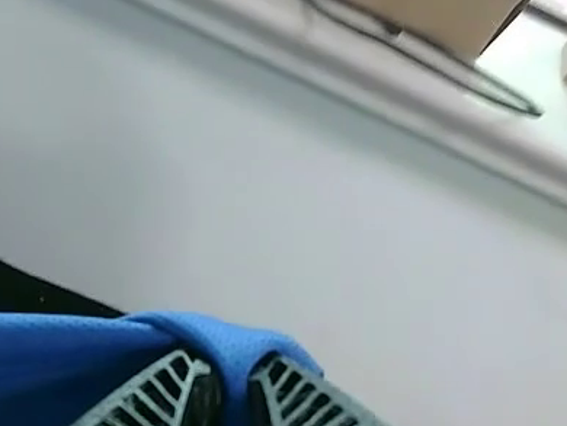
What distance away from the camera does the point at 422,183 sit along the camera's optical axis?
33.7 centimetres

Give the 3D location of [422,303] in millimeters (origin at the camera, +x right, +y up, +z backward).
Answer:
(81, -52, -377)

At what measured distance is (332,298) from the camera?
389 mm

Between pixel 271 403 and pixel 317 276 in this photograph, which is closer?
pixel 271 403

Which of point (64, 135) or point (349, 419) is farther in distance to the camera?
point (64, 135)

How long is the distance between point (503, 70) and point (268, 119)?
0.13 m

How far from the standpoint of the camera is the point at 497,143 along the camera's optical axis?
0.32m

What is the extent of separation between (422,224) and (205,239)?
12.5cm

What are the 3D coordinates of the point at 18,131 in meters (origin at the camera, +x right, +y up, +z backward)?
(-0.149, 0.045, -0.373)

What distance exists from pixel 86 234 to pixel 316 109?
169 millimetres

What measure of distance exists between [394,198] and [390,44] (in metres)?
0.08

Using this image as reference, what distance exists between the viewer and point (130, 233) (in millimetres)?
395

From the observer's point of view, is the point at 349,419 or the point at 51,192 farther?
the point at 51,192

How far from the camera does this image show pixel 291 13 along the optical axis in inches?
12.34

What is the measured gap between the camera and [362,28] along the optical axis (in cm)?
32.4

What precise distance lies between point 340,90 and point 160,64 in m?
0.09

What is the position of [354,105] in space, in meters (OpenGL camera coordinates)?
(0.035, 0.053, -0.325)

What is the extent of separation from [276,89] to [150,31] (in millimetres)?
67

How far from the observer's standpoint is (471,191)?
333mm

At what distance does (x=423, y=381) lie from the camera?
1.345 feet

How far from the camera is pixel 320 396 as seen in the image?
109mm
